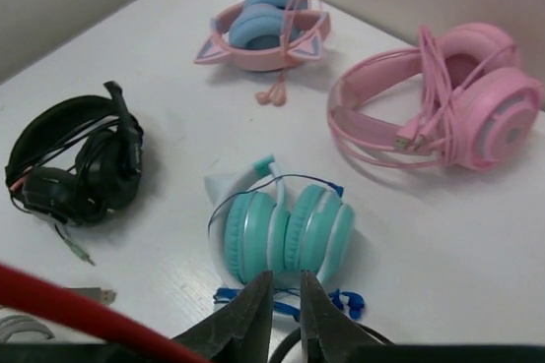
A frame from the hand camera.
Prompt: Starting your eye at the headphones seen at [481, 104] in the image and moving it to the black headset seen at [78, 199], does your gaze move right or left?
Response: Left

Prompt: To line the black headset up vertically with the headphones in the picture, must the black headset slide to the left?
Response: No

